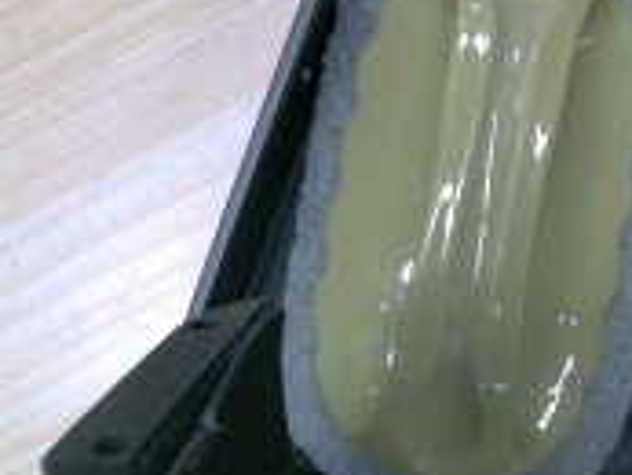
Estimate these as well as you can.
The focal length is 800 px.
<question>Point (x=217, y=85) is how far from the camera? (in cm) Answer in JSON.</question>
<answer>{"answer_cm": 20.8}</answer>
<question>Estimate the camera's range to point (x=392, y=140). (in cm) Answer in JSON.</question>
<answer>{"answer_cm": 16.3}</answer>
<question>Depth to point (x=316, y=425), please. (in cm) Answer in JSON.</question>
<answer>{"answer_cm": 17.2}</answer>
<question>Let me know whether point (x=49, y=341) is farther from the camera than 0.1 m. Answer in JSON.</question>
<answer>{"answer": true}</answer>
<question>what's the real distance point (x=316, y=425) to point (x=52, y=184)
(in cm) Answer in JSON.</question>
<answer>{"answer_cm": 9.3}</answer>
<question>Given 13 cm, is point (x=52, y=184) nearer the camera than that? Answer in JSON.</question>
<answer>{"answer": false}</answer>
